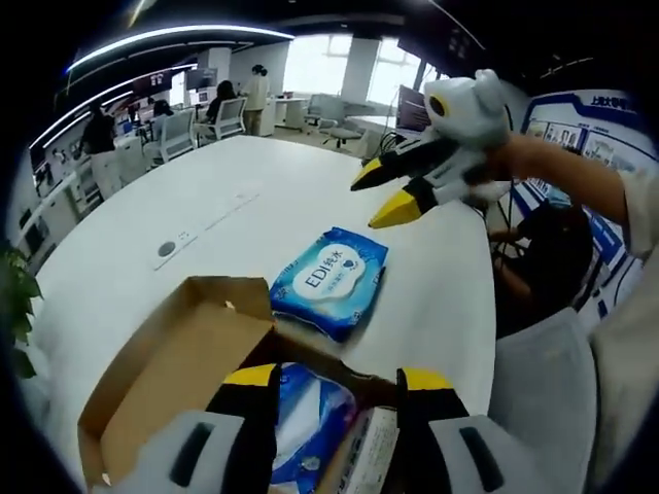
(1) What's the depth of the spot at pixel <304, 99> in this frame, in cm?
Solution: 326.7 cm
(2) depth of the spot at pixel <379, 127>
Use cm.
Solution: 168.1 cm
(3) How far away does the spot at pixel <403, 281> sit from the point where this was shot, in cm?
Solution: 34.4 cm
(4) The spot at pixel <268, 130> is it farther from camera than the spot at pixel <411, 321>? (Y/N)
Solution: Y
